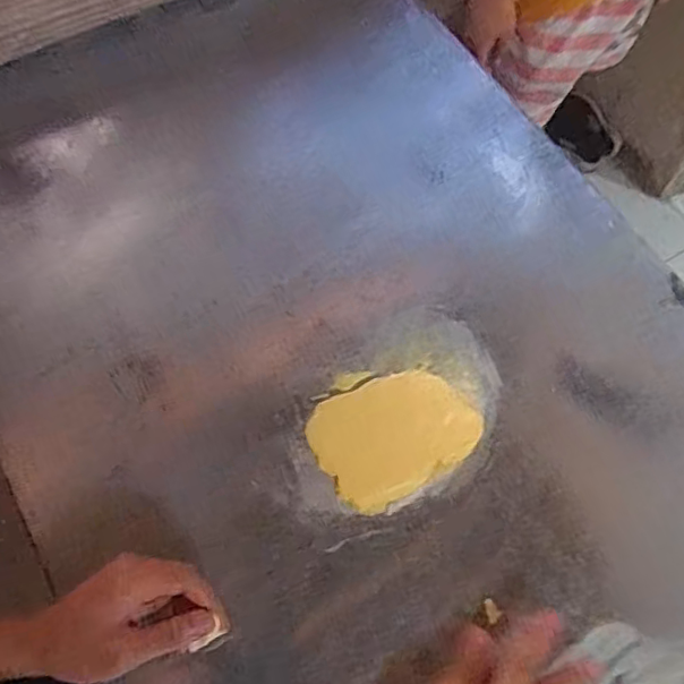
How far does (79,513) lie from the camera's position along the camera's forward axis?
1.687 feet

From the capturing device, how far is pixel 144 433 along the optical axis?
545 millimetres

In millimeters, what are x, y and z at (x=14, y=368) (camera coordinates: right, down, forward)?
(-283, 23, 554)

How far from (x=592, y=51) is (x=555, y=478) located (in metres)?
0.888

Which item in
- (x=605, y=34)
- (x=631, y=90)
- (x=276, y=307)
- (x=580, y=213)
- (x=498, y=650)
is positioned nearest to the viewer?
(x=498, y=650)

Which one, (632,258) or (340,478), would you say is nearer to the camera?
(340,478)

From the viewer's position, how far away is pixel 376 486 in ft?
1.788

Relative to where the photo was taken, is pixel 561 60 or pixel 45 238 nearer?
pixel 45 238

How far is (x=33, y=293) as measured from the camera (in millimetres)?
596

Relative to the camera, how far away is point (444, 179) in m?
0.687

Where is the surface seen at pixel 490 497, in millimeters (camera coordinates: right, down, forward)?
(127, 133, 547)

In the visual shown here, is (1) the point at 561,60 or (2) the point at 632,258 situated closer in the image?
(2) the point at 632,258

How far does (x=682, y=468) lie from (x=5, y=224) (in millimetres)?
677

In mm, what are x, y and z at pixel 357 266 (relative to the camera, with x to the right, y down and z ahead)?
(15, -74, 632)

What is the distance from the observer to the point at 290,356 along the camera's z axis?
23.14 inches

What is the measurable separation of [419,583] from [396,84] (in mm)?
548

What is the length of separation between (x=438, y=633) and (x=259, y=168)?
1.565 feet

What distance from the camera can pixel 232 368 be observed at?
0.577m

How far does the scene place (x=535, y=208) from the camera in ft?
2.204

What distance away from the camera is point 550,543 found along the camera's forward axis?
0.539 metres

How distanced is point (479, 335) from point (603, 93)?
1477 millimetres

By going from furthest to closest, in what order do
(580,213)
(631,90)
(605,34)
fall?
1. (631,90)
2. (605,34)
3. (580,213)

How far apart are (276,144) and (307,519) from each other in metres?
0.398
